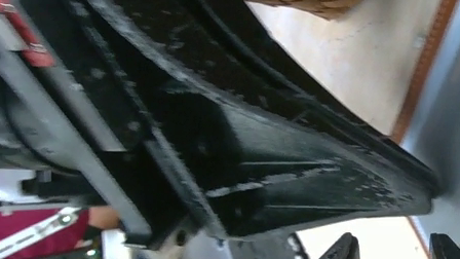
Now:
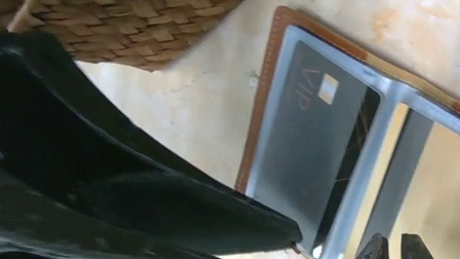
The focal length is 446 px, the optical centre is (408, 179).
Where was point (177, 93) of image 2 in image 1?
[340, 42]
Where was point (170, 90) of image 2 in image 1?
[335, 39]
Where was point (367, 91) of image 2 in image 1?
out of view
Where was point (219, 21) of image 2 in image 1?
out of view
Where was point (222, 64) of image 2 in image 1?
[392, 16]
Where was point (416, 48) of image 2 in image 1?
out of view
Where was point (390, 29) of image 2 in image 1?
out of view
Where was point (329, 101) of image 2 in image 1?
out of view
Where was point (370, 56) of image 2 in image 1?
out of view
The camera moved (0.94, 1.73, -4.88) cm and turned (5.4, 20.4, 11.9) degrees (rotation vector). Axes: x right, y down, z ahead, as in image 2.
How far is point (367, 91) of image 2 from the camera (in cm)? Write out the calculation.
In image 1: out of view, so can't triangulate
Depth by eye ≈ 17.5 cm
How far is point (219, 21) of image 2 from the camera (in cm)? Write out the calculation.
In image 1: out of view, so can't triangulate
Depth by eye ≈ 23.6 cm
